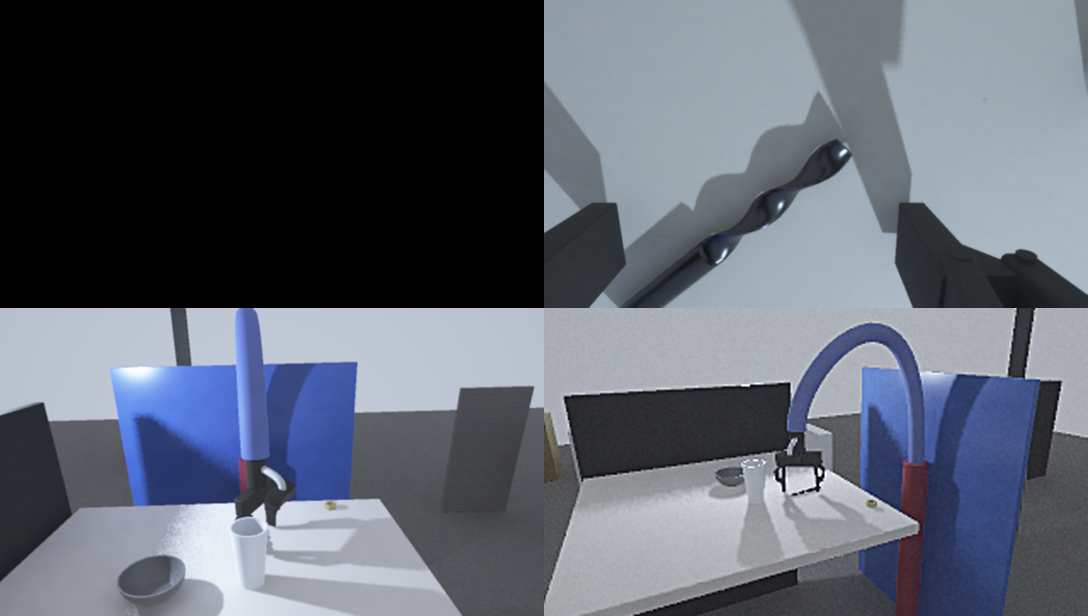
Question: The spot at column 659, row 261 is how far from the camera in cm? Round it. Number only.
Answer: 13

Question: How far off is the spot at column 637, row 241 from whoever took this picture in cm? Round it. Number only.
Answer: 13

Question: How far away does the spot at column 576, row 35 sit from the point where this was shot in cm? Round it. Number only.
Answer: 11

Question: Judging from the image, how far is the spot at column 672, row 76 from the spot at column 637, row 241 in cm? Round it. Number only.
Answer: 6

Question: Where along the depth axis is the spot at column 870, row 17, counting from the camera in cm? Round it. Number only.
Answer: 11

Question: How far does the spot at column 808, row 154 lie from the point of view of this shot in cm? Round it. Number only.
Answer: 12

Question: Tell me the distance between the camera and the spot at column 810, row 213. Answer in cm. Round it. Number only.
Answer: 13

Question: What depth does the camera see the spot at column 672, row 76 at in cm? Round it. Number only.
Answer: 12

